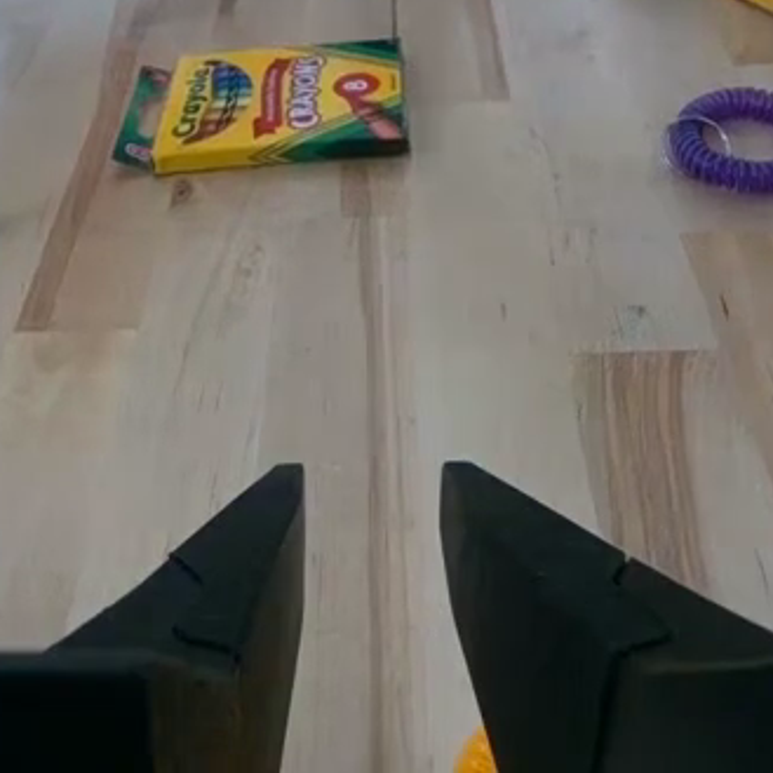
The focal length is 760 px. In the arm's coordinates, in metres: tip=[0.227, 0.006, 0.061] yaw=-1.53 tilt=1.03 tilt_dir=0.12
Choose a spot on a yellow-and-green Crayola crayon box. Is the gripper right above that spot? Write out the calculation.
Yellow-and-green Crayola crayon box: at (269, 104)
Where the gripper would land: (400, 662)
Gap right in the image ≈ -0.036 m
Gap up in the image ≈ 0.212 m
Image right, in the arm's axes = (cos(yaw), sin(yaw)) = (cos(-1.53), sin(-1.53)) = (0.041, -0.999)
Image up, in the arm's axes = (-sin(yaw), cos(yaw)) = (0.999, 0.041)
Move = gap right × image right + gap up × image up = -0.036 × (0.041, -0.999) + 0.212 × (0.999, 0.041) = (0.210, 0.045) m
New position = tip + move = (0.227, 0.006) + (0.210, 0.045) = (0.437, 0.051) m
Distance to move = √(0.210² + 0.045²) = 0.215 m
Lined up (within 0.02 m)? 0.215 ≥ 0.02, so no
